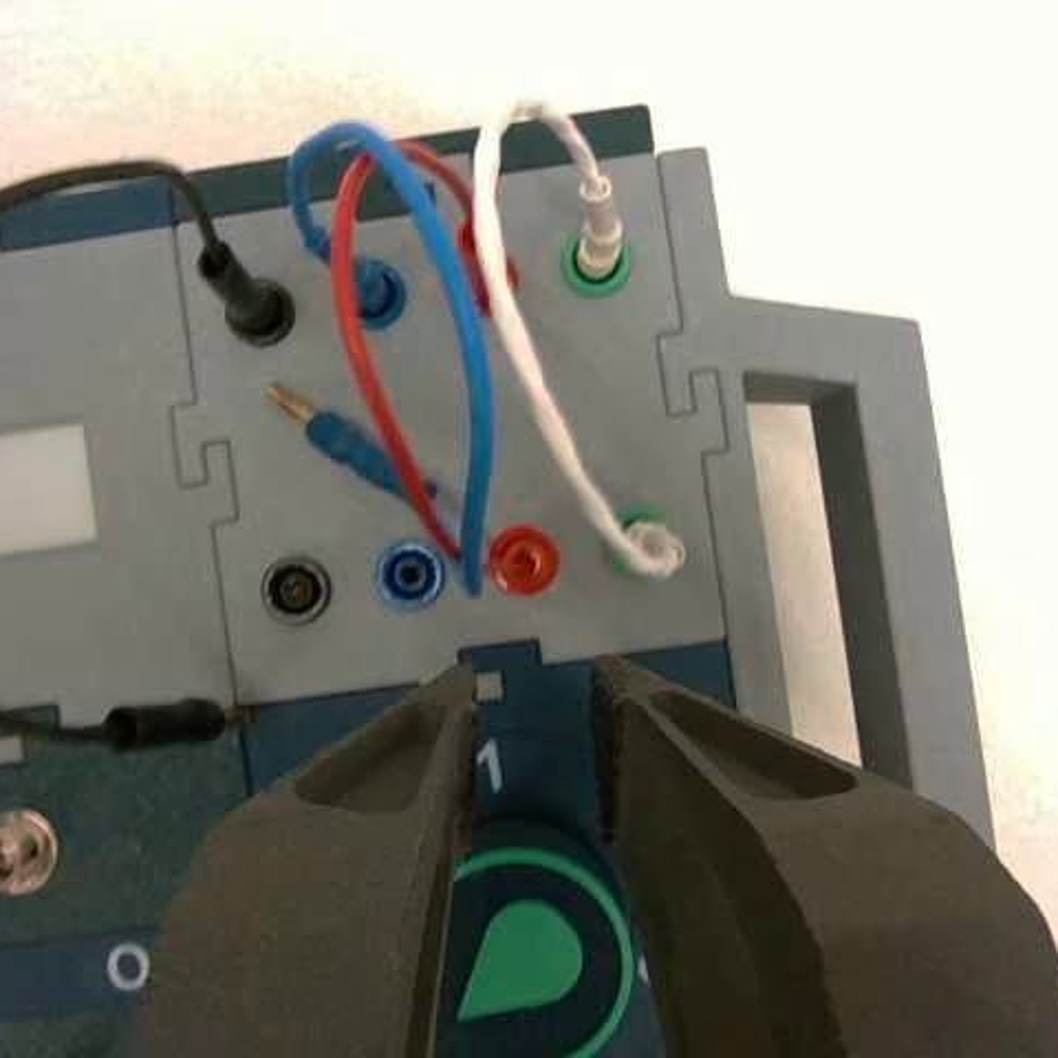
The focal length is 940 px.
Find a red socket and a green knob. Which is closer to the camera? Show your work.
Red socket: pixel (523, 558), depth ≈ 18.5 cm
Green knob: pixel (523, 948), depth ≈ 16.5 cm
Compare the depths: 16.5 < 18.5
Closer: green knob
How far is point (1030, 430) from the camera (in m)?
0.27
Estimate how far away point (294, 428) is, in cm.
18.7
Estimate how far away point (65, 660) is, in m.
0.19
